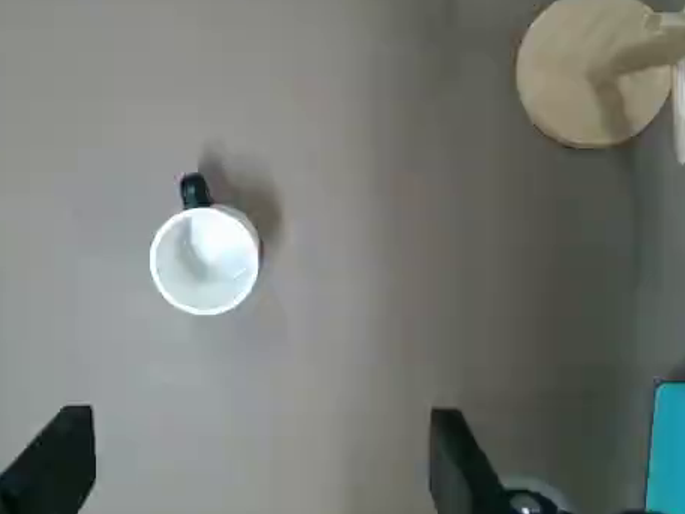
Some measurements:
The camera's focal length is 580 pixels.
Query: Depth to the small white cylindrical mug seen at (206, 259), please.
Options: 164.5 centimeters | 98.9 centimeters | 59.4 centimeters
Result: 59.4 centimeters
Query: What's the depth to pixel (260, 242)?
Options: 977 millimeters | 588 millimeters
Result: 588 millimeters
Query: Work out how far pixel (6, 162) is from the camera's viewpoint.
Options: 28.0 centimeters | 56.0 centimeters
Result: 56.0 centimeters
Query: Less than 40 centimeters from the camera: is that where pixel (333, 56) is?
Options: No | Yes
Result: No
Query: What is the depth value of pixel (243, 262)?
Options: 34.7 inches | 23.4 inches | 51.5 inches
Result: 23.4 inches
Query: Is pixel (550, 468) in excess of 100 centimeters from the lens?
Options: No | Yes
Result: No
